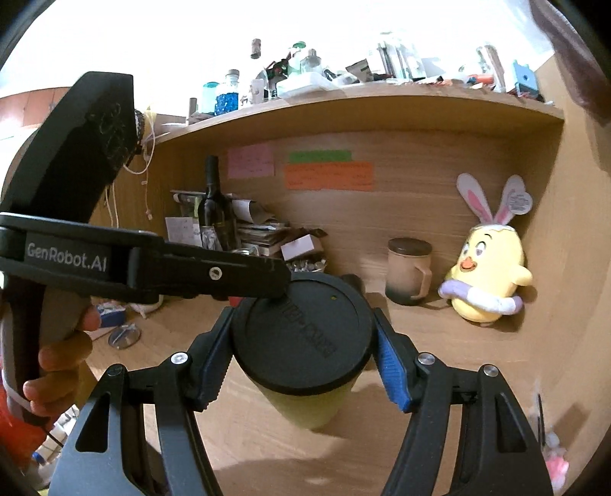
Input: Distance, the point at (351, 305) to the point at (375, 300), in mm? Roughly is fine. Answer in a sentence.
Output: I'd say 376 millimetres.
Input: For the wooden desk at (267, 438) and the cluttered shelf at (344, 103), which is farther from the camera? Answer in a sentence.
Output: The cluttered shelf is the farther one.
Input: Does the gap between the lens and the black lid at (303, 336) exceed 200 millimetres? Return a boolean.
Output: False
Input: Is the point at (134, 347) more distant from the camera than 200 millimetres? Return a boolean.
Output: True
